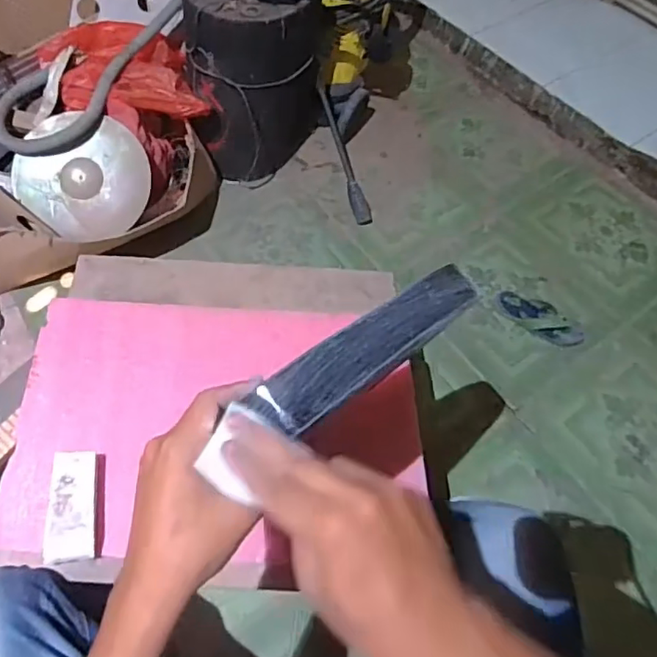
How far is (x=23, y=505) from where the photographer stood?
682 millimetres

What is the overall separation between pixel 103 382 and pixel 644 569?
1.028 metres

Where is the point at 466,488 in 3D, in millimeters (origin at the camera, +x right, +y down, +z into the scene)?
(258, 304, 1261)

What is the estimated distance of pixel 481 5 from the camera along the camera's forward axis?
1.891 metres

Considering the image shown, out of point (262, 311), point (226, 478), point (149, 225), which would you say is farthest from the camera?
point (149, 225)

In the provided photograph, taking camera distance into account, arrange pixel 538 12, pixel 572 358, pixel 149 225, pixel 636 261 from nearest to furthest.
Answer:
pixel 149 225 → pixel 572 358 → pixel 636 261 → pixel 538 12

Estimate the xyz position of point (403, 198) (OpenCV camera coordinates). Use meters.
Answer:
(0.194, -0.364, 1.547)

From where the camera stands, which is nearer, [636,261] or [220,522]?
[220,522]

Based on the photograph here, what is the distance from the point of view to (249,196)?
1.415 m

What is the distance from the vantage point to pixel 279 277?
2.960 ft

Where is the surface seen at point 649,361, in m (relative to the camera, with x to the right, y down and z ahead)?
(0.684, 0.051, 1.406)

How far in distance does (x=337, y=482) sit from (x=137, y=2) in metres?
1.416

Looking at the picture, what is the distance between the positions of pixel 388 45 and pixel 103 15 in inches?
29.66

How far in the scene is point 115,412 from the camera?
0.754 m

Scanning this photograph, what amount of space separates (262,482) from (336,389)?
0.076 m

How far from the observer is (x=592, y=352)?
140.2 cm

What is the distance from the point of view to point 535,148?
177.3 cm

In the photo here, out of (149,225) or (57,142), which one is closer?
(57,142)

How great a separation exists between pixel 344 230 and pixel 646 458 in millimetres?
786

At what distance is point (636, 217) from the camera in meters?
1.668

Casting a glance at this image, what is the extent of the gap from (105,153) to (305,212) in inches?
22.59

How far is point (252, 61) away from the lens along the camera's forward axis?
3.776ft
